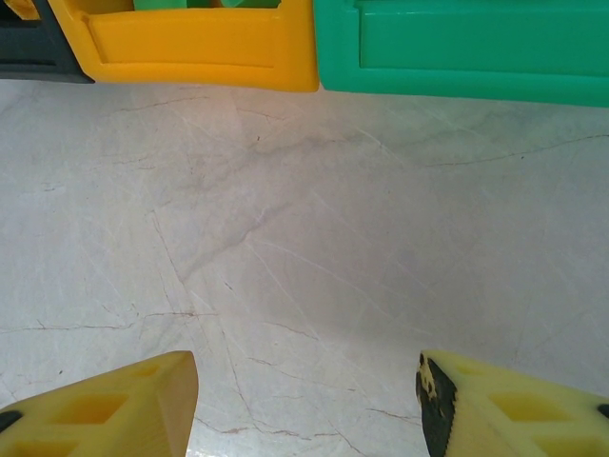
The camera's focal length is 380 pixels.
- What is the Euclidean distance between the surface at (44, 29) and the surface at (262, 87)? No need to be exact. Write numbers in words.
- One hundred thirteen millimetres.
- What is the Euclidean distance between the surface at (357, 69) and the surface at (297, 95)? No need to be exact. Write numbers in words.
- Fifty-three millimetres.
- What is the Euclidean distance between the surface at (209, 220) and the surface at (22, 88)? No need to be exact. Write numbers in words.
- One hundred eighty-one millimetres.
